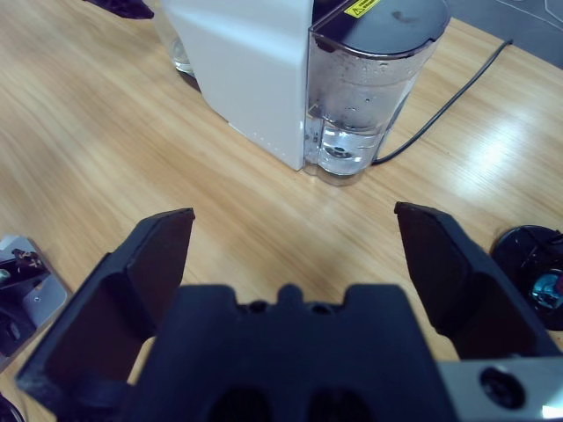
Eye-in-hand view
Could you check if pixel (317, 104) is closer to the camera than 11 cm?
no
